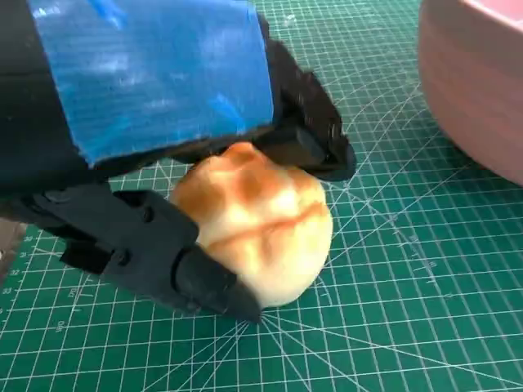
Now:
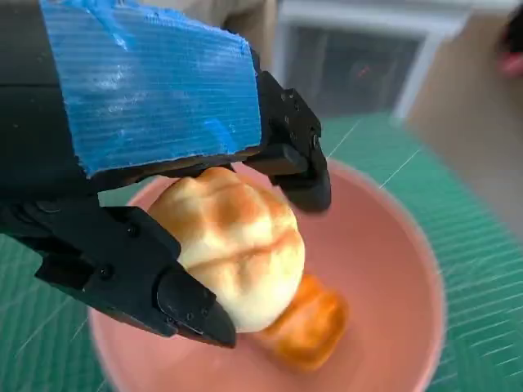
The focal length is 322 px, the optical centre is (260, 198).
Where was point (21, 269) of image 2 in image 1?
hidden
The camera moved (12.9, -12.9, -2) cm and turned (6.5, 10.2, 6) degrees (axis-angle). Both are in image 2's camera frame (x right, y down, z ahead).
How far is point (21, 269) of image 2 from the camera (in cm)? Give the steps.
In image 1: hidden, so can't triangulate
Depth ≈ 27.7 cm
